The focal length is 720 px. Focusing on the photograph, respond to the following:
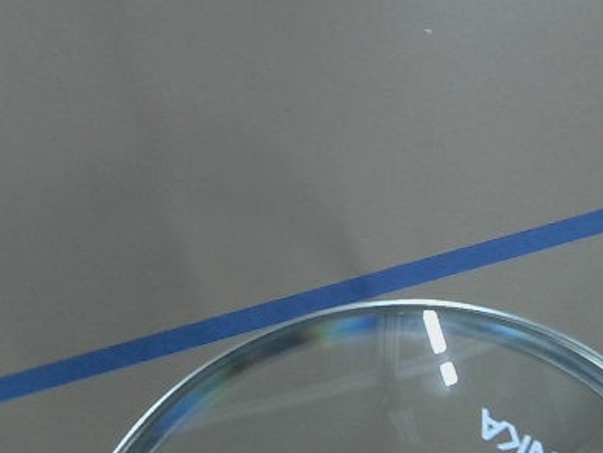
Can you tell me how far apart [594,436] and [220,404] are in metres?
0.108

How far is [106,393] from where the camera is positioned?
30.9cm

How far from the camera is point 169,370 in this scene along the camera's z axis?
0.309 metres

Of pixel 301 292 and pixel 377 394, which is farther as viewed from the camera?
pixel 301 292

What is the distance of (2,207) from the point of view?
314 millimetres

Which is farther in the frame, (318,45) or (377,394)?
(318,45)

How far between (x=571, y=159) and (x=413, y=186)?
0.071 m

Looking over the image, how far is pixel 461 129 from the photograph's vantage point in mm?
309

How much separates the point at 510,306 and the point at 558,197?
0.170 ft

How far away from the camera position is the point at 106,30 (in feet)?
1.033

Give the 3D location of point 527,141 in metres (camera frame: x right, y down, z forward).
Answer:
(0.098, -0.037, 0.308)

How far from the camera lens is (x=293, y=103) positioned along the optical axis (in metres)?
0.312

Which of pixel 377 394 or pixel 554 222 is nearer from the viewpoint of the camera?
pixel 377 394

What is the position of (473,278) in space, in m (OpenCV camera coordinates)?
(0.075, 0.022, 0.306)

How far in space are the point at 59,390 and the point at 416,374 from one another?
0.565ft

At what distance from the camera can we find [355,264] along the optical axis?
12.13 inches

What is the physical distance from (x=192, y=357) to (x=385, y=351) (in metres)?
0.125

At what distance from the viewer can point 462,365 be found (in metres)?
0.204

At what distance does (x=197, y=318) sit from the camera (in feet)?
1.016

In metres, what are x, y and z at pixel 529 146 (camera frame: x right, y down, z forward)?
(0.099, -0.035, 0.307)

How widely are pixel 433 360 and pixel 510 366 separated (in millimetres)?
22
